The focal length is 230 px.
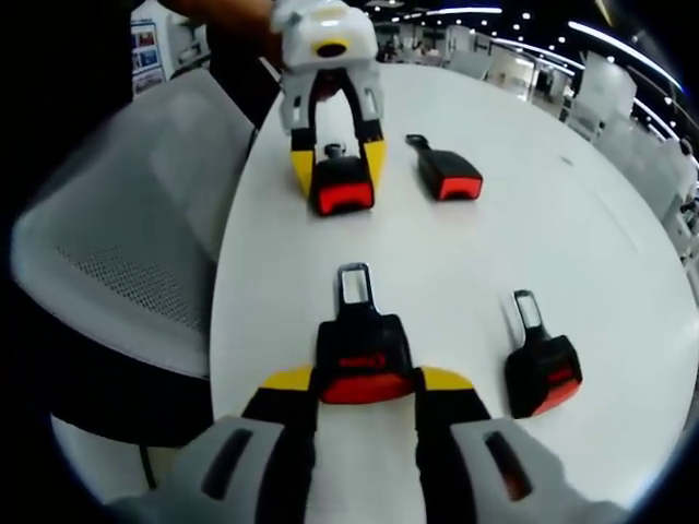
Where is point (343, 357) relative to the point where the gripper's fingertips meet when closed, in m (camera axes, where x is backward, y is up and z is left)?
(0.012, 0.016, 0.011)

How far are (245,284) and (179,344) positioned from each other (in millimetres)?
73

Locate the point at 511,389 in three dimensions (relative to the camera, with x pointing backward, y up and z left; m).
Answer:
(-0.107, -0.076, -0.096)

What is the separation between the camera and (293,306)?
0.155 metres

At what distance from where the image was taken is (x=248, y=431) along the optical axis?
5.2cm

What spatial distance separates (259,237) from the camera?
194 millimetres

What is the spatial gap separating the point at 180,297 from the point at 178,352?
2.20 inches

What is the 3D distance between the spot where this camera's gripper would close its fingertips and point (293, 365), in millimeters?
45

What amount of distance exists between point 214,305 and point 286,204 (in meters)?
0.118

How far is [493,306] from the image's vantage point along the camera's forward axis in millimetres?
147

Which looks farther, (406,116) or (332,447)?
(406,116)

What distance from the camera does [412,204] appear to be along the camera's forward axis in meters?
0.207

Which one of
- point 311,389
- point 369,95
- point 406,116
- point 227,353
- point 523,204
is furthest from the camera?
point 406,116

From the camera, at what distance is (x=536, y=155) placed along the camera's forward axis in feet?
0.968

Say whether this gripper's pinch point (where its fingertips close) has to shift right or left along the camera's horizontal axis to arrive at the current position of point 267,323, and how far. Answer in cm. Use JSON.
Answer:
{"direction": "left", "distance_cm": 6.7}

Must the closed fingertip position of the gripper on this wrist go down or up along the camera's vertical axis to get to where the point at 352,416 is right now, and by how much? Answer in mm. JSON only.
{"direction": "down", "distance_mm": 23}

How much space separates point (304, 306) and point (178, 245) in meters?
0.145

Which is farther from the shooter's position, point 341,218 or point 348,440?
point 341,218

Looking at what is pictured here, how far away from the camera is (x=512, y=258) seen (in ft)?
0.556

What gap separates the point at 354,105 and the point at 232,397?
0.259 m

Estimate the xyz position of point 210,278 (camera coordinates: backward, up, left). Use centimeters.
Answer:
(-20.3, -1.1, 15.2)

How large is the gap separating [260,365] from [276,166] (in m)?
0.238

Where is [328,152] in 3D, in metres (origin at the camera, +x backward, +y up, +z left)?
(-0.265, 0.147, 0.038)

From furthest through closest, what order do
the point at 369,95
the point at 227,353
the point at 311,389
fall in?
the point at 369,95 → the point at 227,353 → the point at 311,389

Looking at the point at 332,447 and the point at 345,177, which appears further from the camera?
the point at 345,177

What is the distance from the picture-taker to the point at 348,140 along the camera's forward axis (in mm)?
294

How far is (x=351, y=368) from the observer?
0.354ft
